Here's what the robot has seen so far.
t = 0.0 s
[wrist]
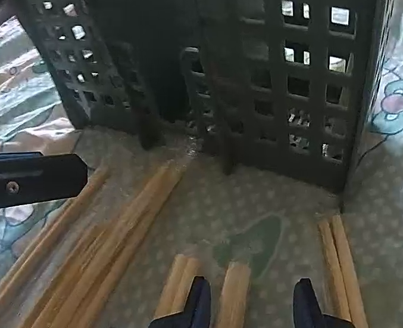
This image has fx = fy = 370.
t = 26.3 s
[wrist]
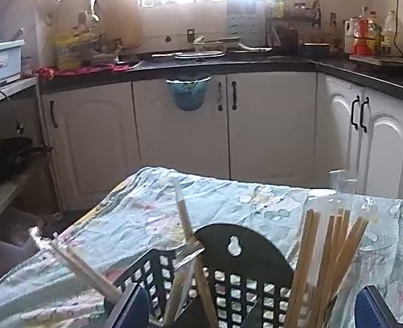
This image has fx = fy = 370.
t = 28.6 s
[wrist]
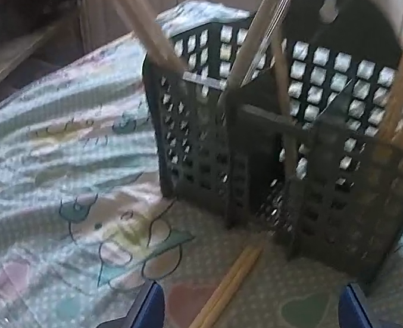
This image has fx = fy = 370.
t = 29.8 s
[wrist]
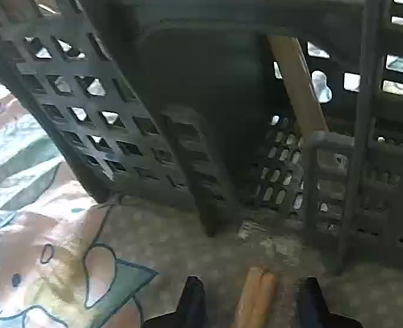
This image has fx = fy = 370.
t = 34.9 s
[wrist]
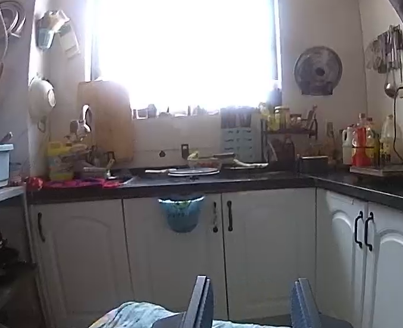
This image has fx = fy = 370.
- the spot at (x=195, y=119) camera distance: 2064 mm.
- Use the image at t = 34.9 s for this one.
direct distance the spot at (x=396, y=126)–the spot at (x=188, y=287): 1341 mm.
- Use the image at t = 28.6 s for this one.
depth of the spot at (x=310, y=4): 212 mm.
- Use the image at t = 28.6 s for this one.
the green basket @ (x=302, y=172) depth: 202 mm.
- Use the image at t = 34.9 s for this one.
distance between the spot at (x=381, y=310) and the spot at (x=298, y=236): 584 mm.
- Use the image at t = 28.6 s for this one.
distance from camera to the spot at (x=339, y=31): 209 mm.
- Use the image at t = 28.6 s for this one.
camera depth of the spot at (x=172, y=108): 235 mm.
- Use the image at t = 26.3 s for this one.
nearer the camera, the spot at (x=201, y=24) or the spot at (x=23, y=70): The spot at (x=23, y=70).
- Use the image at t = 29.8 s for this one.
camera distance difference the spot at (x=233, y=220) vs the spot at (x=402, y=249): 35 mm.
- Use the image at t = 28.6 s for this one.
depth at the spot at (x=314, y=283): 215 mm.
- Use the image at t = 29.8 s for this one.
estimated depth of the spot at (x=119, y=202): 155 mm.
